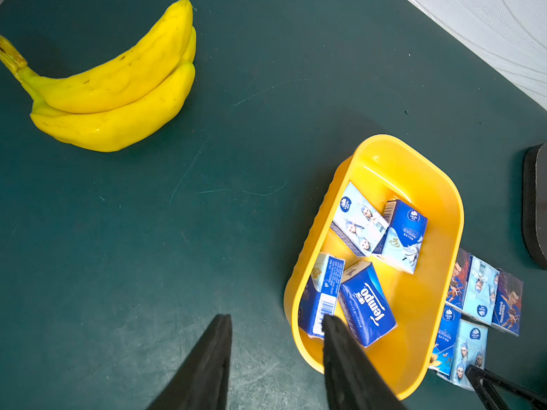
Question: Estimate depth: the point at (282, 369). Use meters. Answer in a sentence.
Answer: The estimated depth of the point at (282, 369) from the camera is 0.271 m.

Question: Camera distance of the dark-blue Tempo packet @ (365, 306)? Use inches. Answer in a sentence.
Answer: The range from the camera to the dark-blue Tempo packet @ (365, 306) is 10.8 in.

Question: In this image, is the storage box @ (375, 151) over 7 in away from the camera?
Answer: yes

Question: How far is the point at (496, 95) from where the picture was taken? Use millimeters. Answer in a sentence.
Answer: The camera is separated from the point at (496, 95) by 415 mm.

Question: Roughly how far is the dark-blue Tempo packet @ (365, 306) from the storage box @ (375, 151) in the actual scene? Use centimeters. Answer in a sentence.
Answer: Measured in 3D, the distance from the dark-blue Tempo packet @ (365, 306) to the storage box @ (375, 151) is 17.4 cm.

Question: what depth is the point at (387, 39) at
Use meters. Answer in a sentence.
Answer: From the viewpoint of this photo, the point at (387, 39) is 0.362 m away.

